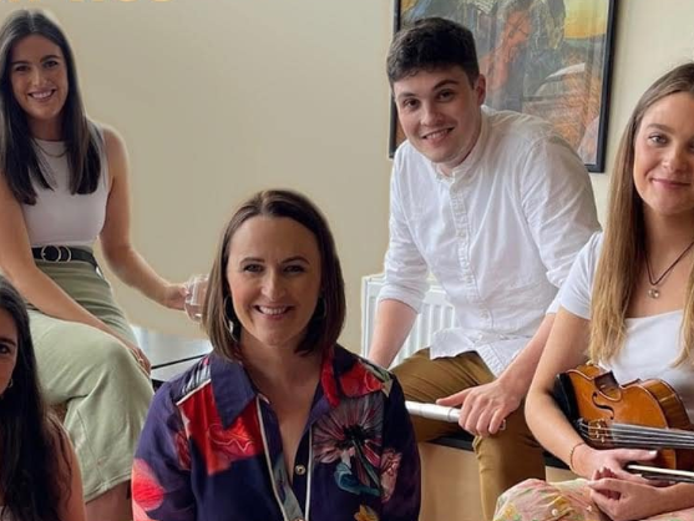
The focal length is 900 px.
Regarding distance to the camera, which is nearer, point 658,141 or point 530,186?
point 658,141

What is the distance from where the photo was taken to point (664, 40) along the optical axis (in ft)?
7.34

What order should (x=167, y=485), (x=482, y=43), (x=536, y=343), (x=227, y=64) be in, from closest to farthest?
(x=167, y=485)
(x=536, y=343)
(x=482, y=43)
(x=227, y=64)

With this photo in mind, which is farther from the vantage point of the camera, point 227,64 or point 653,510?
point 227,64

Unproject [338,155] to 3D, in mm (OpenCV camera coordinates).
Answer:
(-29, -346, 2953)

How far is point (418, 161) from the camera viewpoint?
1.89 metres

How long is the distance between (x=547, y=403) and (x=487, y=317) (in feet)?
1.34

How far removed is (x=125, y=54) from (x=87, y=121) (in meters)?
1.36

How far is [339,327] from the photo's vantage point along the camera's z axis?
4.15ft

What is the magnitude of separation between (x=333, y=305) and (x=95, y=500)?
775 millimetres

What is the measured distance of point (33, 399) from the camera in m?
1.36

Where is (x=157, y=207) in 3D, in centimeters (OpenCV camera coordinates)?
(-71, -20, 336)

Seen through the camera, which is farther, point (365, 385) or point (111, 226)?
point (111, 226)

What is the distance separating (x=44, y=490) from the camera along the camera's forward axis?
4.45ft

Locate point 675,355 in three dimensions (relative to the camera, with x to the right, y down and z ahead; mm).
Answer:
(481, 139, 1322)

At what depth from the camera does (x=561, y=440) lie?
137 centimetres

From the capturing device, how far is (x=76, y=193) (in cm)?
198

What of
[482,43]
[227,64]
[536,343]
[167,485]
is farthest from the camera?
[227,64]

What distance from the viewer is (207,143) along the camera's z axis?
326cm

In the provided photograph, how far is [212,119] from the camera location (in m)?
3.23

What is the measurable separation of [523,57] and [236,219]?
1480 mm

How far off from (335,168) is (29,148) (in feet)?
4.03

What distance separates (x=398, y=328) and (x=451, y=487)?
386 millimetres
